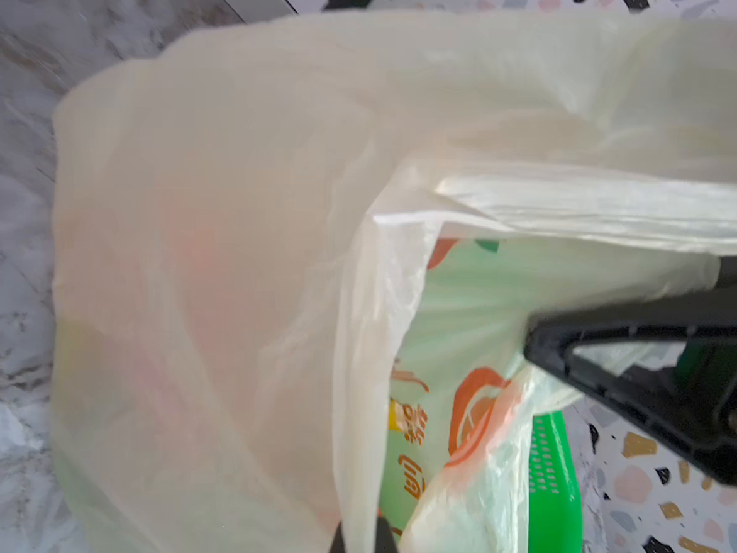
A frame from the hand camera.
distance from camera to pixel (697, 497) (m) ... 0.674
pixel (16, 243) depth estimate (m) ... 0.262
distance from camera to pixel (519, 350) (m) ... 0.158
